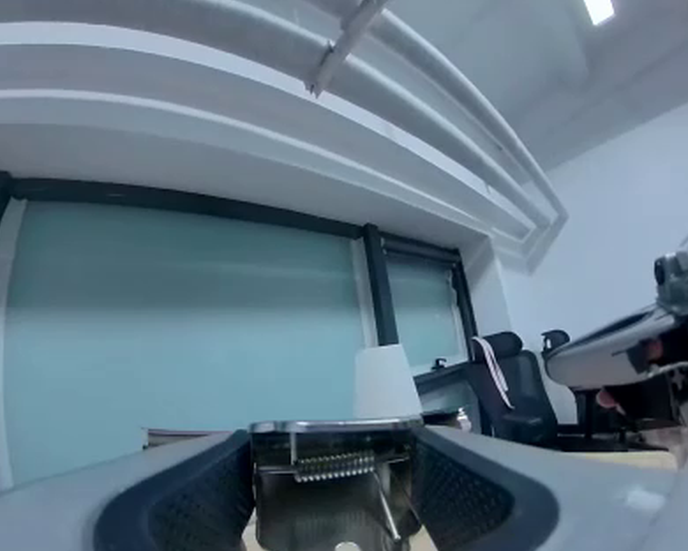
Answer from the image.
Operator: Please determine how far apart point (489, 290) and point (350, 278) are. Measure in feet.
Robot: 3.6 ft.
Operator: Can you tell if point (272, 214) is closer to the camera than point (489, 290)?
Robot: Yes.
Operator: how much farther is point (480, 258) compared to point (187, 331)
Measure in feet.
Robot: 3.3 ft.
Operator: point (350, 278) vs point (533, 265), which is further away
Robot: Point (533, 265).
